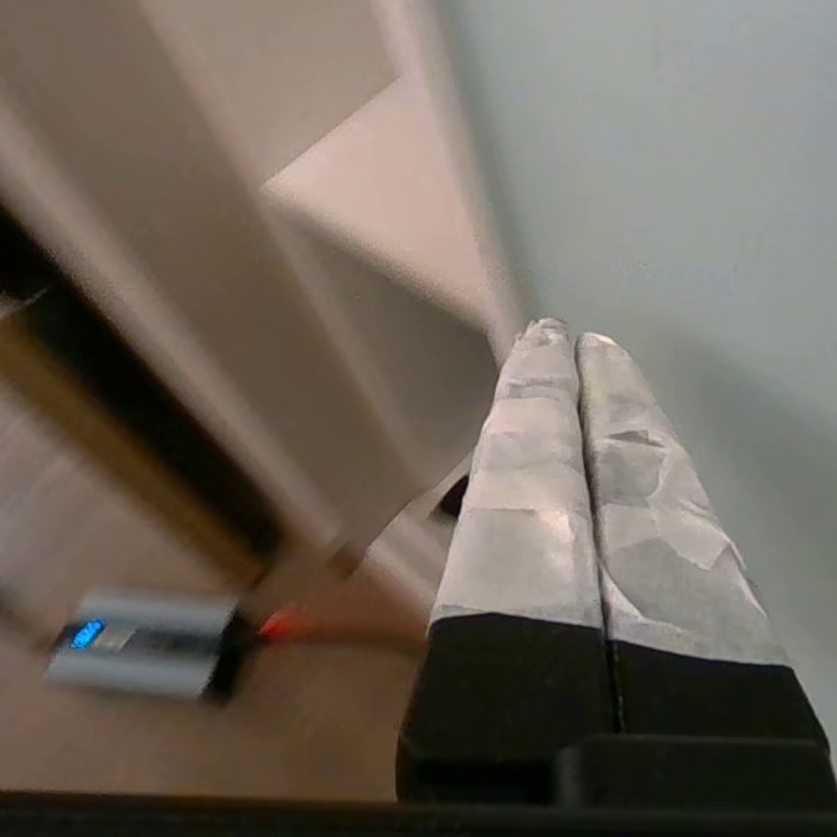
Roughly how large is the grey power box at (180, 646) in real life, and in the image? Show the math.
Physical span ≈ 24.0 cm
Edges: (58, 639), (249, 650)
Span in pixels = √((249 - 58)² + (650 - 639)²) = 191 px
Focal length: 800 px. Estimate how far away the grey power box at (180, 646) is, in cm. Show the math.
Depth = focal length × physical span / span in pixels = 800 × 24.0 / 191 = 100.5 cm
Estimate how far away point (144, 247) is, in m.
0.581
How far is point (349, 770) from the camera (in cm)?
86.7
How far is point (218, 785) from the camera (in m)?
0.882
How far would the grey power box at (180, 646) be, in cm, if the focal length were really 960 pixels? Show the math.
Depth = focal length × physical span / span in pixels = 960 × 24.0 / 191 = 120.6 cm
